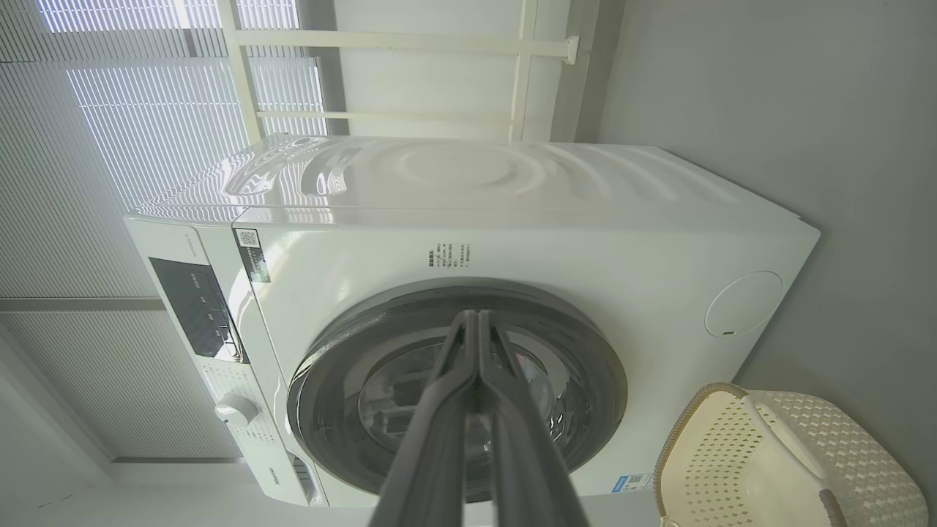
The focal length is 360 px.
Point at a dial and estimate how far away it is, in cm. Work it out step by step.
Position in the image: (236, 408)
Edge pixels: (221, 397), (249, 422)
Span in the image = √((249 - 221)² + (422 - 397)²) = 38 px
Physical span ≈ 5.2 cm
Distance = focal length × physical span / span in the image = 360 × 5.2 / 38 = 49.3 cm
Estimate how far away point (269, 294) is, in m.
0.402
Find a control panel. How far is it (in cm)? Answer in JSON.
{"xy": [198, 308], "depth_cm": 42.1}
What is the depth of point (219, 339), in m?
0.443
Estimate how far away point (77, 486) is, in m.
1.701
